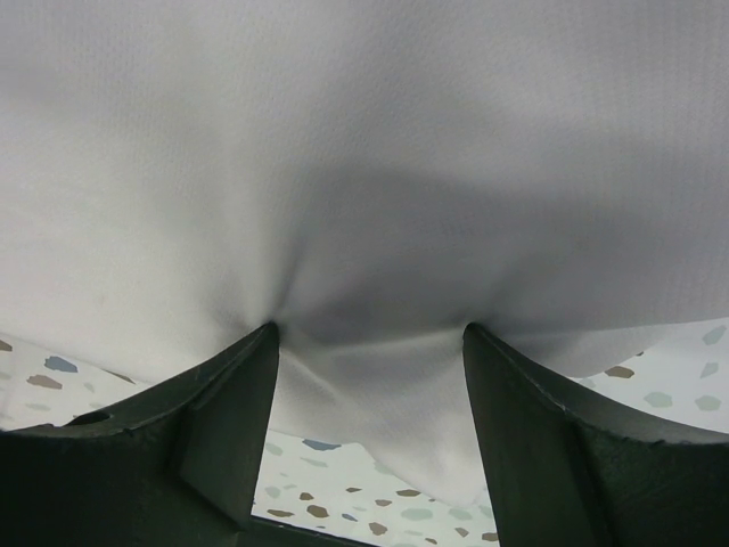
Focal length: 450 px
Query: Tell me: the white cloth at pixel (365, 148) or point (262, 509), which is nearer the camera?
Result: white cloth at pixel (365, 148)
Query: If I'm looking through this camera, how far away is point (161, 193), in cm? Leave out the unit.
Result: 12.9
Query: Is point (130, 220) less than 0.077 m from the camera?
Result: No.
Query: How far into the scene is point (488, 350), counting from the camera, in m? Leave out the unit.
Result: 0.120
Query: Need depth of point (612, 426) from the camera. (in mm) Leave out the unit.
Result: 66
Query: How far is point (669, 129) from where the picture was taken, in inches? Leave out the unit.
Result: 4.0
